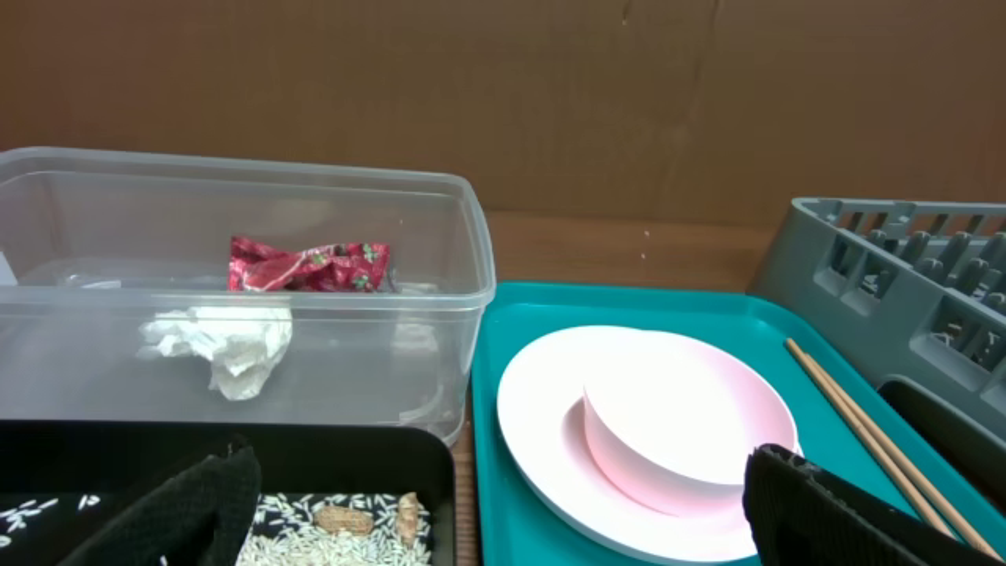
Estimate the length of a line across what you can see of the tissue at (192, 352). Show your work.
Physical span ≈ 6.5 cm
Edge pixels: (139, 351), (283, 355)
Apparent span = sqrt((283 - 139)^2 + (355 - 351)^2) = 144 px
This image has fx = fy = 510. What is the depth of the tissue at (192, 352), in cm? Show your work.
Distance = focal length * physical span / apparent span = 510 * 6.5 / 144 = 23.0 cm
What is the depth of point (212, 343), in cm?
24.4
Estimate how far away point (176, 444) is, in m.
0.247
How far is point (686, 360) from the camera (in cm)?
34.0
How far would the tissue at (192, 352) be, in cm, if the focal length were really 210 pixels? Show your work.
Distance = focal length * physical span / apparent span = 210 * 6.5 / 144 = 9.5 cm
